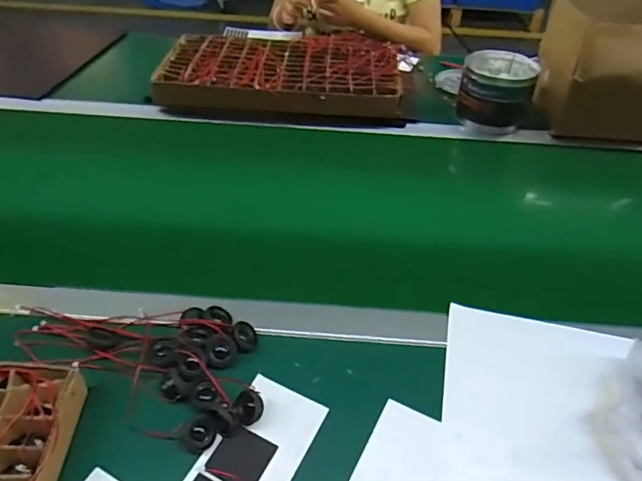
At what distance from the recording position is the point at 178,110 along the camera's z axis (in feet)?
3.13

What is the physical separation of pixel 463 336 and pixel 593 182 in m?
0.98

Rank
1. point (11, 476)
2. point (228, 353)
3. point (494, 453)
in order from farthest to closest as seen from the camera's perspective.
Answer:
point (228, 353)
point (494, 453)
point (11, 476)

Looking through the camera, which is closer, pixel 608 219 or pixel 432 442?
pixel 432 442

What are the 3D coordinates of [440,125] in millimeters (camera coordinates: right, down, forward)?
(219, -211, 919)

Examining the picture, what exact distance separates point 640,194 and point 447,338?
1018 mm

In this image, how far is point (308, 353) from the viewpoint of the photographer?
541 mm

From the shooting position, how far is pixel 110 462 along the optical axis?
1.494 ft

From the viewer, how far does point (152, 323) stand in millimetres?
550

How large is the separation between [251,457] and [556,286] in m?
1.28

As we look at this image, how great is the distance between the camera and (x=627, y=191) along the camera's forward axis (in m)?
1.29

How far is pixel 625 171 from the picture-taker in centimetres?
125.3

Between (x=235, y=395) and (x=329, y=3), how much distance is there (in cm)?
96.4

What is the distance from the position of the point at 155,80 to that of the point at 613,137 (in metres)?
0.81

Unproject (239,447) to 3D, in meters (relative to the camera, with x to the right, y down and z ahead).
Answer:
(-0.075, 0.189, 0.460)

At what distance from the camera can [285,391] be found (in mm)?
503

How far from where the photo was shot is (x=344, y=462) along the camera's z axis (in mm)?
456

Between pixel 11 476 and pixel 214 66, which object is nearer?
pixel 11 476

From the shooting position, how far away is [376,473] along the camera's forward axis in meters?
0.45

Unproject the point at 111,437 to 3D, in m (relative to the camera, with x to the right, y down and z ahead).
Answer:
(-0.199, 0.187, 0.477)

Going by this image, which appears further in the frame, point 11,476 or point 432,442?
point 432,442

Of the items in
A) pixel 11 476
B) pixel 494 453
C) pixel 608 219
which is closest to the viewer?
pixel 11 476
